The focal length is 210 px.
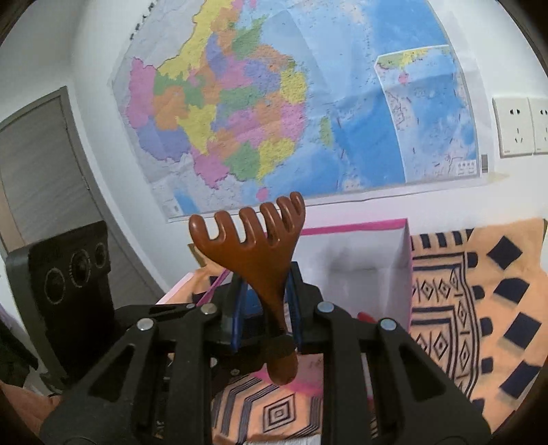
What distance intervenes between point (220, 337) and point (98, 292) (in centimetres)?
10.2

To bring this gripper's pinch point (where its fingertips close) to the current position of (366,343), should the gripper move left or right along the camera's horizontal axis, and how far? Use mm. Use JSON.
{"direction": "right", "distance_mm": 37}

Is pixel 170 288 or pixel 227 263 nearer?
pixel 227 263

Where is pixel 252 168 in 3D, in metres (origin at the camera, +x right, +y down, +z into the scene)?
(-0.027, -0.091, 0.411)

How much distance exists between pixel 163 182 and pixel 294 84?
1.743ft

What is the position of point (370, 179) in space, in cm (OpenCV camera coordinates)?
(16.3, -5.5, 29.6)

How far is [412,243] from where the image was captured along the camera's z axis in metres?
0.28

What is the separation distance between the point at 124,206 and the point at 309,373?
1.27 metres

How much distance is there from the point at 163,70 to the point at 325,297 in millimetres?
618

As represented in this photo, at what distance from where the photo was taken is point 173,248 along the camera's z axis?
0.89m

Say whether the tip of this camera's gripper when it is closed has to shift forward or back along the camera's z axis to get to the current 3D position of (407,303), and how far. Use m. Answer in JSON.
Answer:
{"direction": "forward", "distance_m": 0.040}

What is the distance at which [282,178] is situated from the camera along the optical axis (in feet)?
1.26

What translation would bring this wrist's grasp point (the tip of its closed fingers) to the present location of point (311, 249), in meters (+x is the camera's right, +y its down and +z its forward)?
(0.083, 0.027, 0.245)

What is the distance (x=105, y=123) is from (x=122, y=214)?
68.7 cm

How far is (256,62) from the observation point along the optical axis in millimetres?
284

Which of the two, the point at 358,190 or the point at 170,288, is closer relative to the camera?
the point at 358,190

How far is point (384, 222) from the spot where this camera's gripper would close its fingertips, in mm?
224

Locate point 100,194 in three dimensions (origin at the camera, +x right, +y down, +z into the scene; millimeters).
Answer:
(-1118, -140, 1096)

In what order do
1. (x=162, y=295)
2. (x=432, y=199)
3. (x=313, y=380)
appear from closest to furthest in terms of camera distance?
(x=313, y=380) < (x=432, y=199) < (x=162, y=295)

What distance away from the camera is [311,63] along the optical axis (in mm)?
245

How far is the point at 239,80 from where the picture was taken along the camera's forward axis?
0.32 meters

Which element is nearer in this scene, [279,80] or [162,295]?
[279,80]

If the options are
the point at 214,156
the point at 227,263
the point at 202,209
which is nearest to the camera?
the point at 227,263

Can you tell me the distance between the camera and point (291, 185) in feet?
1.25

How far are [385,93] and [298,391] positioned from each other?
41.8 cm

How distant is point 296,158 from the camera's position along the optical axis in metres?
0.35

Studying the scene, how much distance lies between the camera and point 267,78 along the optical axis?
0.29m
